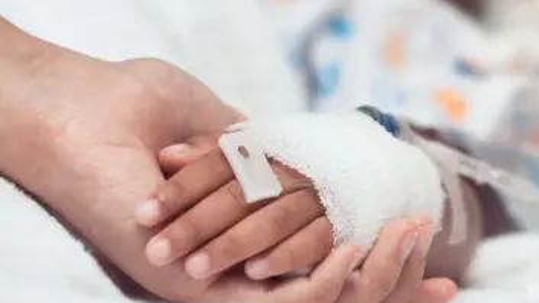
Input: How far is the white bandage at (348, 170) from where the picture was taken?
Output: About 64.0 cm
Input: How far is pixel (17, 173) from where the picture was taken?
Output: About 64.7 cm
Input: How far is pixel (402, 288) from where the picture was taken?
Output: About 63.9 cm
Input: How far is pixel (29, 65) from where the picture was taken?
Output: About 65.7 cm
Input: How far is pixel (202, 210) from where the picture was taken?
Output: About 60.5 cm
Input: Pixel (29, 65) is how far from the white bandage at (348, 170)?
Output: About 14.3 cm
